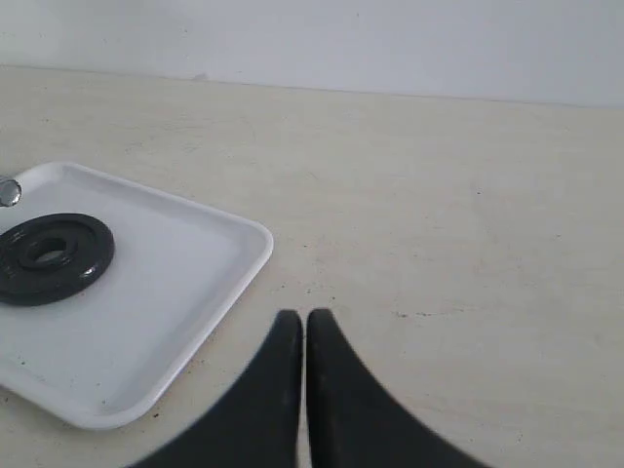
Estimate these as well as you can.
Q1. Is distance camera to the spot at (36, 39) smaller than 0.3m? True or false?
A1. false

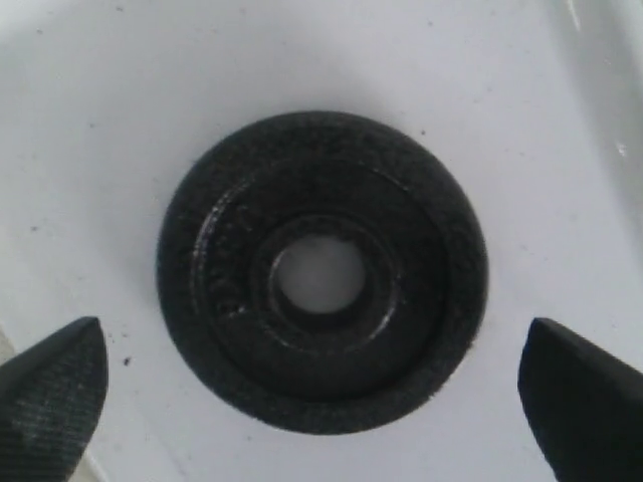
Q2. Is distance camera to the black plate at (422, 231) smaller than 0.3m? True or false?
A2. true

